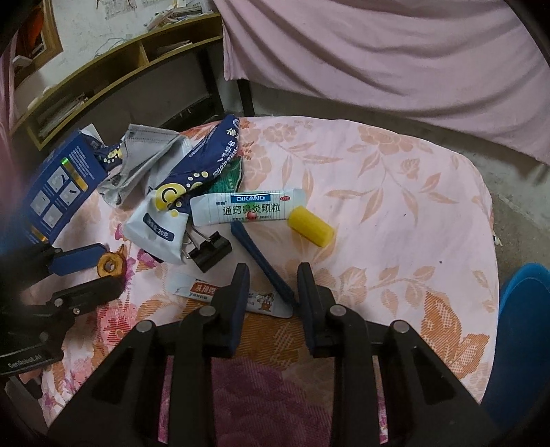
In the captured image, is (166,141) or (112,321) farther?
(166,141)

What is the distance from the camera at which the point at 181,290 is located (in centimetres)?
11.1

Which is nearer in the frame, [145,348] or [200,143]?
[145,348]

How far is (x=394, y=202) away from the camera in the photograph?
0.135m

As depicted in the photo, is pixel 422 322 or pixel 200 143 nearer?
pixel 422 322

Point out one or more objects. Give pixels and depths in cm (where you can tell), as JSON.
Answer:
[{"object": "navy packet", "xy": [193, 179], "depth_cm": 13.4}, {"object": "blue stick", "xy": [261, 259], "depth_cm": 12.1}, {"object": "black binder clip", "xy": [209, 252], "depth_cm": 12.2}, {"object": "wooden shelf", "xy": [113, 75]}, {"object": "blue bin", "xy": [518, 344]}, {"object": "flat sachet", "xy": [196, 288], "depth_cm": 11.1}]

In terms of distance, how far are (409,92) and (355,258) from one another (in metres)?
0.842

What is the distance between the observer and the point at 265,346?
88 millimetres

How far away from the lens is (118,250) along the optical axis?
13.2cm

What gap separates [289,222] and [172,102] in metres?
1.317

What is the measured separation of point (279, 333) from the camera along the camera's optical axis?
3.66 inches

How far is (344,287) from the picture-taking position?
10.9cm

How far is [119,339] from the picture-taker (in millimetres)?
88

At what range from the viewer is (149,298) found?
10.8 cm

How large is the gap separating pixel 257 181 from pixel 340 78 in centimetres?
81.4

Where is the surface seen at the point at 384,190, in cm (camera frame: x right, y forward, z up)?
(8.6, 14.2, 2.2)

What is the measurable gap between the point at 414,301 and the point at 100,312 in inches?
7.81

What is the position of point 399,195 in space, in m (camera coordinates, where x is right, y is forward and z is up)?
(0.096, 0.136, 0.017)
